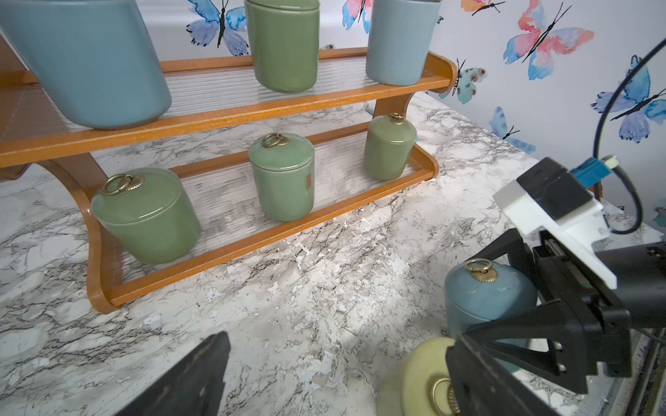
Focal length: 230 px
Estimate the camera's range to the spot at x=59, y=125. The camera is 18.5 centimetres from the spot at x=59, y=125.
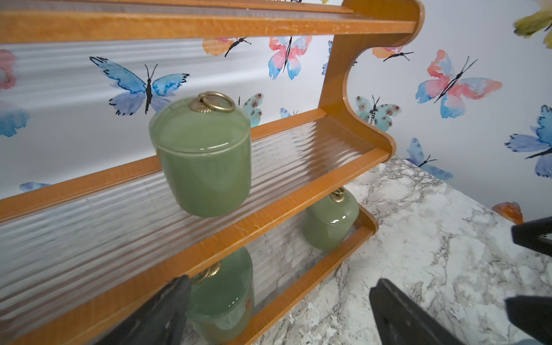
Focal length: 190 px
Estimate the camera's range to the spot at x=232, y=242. The camera is 16.3 centimetres from the spot at x=232, y=242.
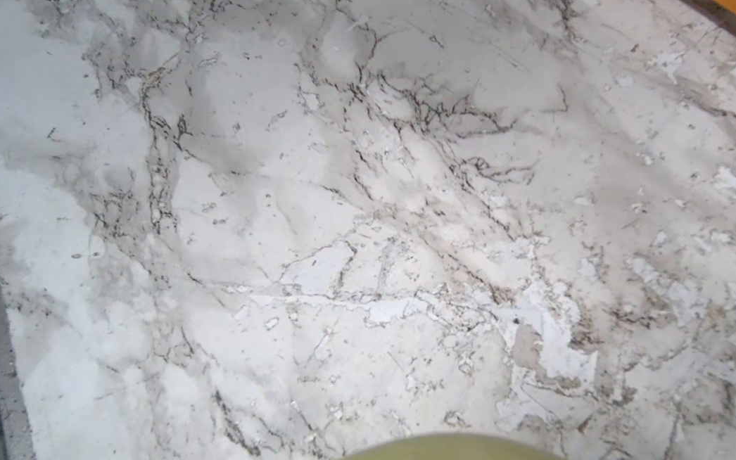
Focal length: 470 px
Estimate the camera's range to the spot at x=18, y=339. The camera is 21.8 centimetres from the spot at x=18, y=339.
